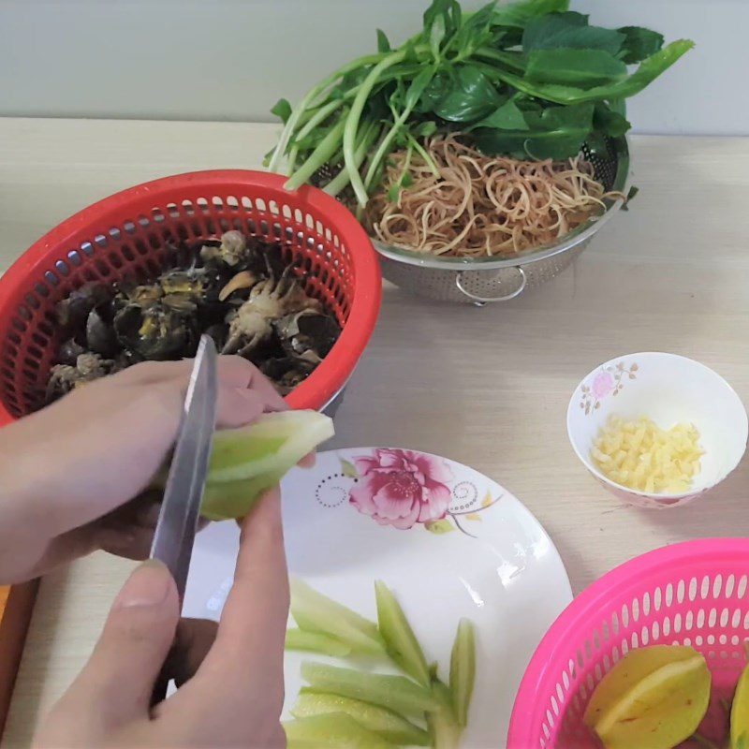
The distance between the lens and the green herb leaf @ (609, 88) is 29.9 inches.
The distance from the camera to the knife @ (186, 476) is 23.4 inches.
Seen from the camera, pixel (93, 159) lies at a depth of 38.5 inches.
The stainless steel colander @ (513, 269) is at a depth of 30.5 inches.
